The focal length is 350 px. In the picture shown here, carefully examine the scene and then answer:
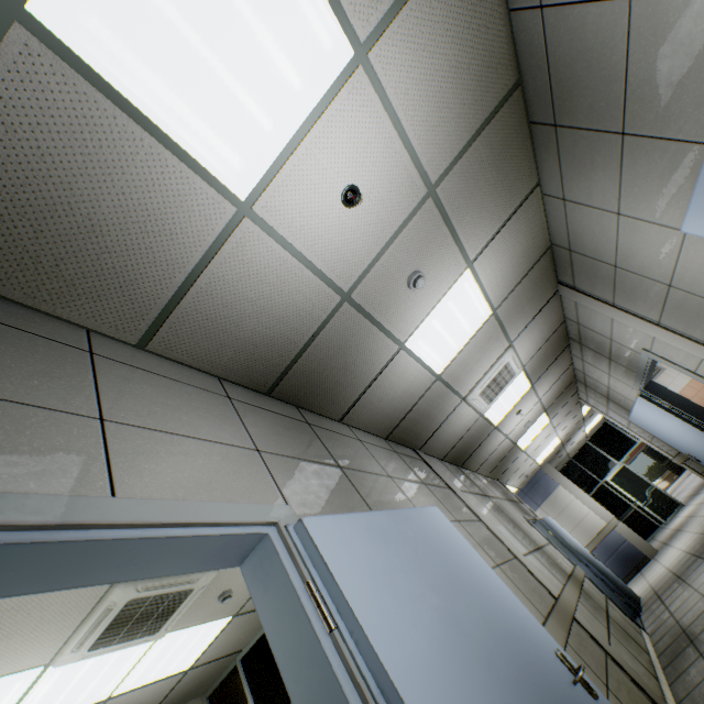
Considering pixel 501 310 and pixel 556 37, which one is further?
pixel 501 310

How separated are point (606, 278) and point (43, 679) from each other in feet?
21.8

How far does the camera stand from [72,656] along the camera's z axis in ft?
9.89

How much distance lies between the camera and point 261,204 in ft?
6.41

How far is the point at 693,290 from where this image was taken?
10.3ft

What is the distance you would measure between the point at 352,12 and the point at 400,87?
45cm

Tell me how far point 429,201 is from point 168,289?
1.91m

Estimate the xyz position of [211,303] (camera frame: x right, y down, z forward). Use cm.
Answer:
(-84, -29, 210)

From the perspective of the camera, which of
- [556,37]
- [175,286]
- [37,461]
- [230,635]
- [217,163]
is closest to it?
[37,461]

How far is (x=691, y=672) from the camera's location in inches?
139

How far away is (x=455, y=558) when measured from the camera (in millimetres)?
2098

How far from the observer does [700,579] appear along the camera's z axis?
532 cm

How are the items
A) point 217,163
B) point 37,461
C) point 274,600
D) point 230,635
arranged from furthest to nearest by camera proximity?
1. point 230,635
2. point 217,163
3. point 274,600
4. point 37,461

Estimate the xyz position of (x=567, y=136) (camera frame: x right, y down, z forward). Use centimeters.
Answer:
(164, -164, 268)

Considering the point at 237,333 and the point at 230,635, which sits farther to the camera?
the point at 230,635

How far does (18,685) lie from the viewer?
293 centimetres

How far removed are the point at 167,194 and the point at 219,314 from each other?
714 millimetres

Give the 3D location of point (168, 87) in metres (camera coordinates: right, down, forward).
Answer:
(-0.77, -1.11, 1.48)

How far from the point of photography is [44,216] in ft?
4.85

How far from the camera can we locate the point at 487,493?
629 centimetres

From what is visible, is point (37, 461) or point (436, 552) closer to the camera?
point (37, 461)

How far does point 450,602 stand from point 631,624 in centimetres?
595

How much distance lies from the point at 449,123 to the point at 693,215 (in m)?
1.67
